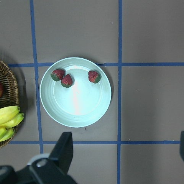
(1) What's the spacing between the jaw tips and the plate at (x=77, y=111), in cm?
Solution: approx. 38.7 centimeters
